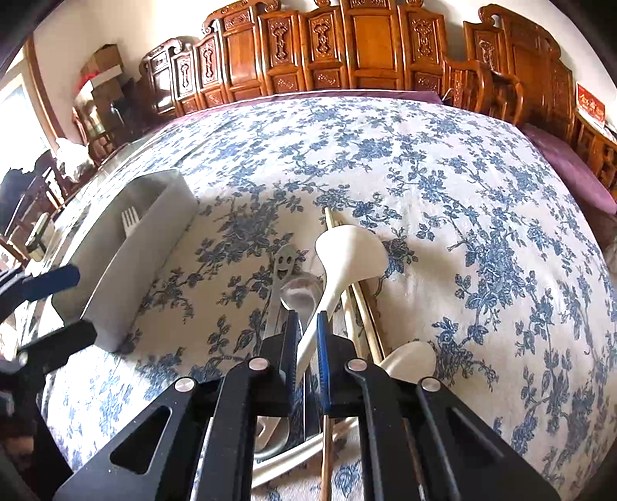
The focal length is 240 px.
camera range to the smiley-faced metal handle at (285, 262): 0.190 meters
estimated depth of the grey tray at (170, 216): 0.214 meters
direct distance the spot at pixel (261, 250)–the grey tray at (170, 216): 0.109 meters
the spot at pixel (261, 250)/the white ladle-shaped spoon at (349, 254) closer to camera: the white ladle-shaped spoon at (349, 254)
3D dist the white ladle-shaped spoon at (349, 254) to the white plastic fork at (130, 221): 0.276 meters
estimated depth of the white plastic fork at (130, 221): 0.242 meters
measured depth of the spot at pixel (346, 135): 0.320 meters
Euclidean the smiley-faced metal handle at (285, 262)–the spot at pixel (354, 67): 1.144 meters
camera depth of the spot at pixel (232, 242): 0.216 meters
